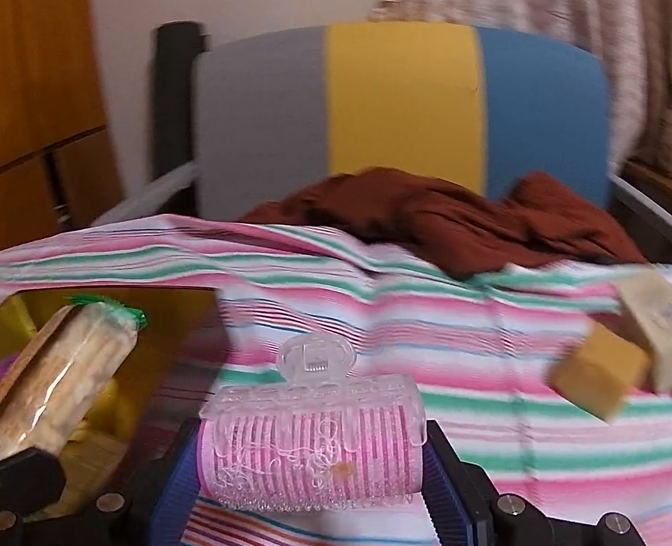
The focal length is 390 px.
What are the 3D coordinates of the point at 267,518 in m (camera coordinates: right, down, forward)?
(-0.033, 0.122, 0.166)

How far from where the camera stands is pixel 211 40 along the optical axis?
107.2 cm

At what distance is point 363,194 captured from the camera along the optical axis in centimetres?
46.0

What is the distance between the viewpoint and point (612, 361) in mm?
215

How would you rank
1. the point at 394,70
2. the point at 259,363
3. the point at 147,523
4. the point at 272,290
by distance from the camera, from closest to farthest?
the point at 147,523 < the point at 259,363 < the point at 272,290 < the point at 394,70

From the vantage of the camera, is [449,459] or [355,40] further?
[355,40]

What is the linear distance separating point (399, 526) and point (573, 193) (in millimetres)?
660

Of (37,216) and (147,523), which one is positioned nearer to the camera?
(147,523)

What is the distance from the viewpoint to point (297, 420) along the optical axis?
98 mm

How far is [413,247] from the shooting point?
16.13 inches

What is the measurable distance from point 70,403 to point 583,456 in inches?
10.35

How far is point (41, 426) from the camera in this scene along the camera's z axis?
85 millimetres

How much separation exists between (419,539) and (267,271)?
290mm

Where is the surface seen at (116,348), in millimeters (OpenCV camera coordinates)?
(-73, 24, 114)

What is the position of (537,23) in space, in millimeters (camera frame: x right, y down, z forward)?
(606, -764, 880)

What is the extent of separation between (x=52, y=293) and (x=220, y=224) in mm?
219

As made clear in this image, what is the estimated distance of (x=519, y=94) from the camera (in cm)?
81.8

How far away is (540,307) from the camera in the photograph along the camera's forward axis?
1.049 ft

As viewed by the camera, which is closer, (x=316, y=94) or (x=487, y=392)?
(x=487, y=392)

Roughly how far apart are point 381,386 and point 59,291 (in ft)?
1.12

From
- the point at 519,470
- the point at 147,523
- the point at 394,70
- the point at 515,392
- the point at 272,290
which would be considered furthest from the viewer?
the point at 394,70

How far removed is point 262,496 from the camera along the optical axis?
0.300ft

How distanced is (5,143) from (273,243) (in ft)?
3.21
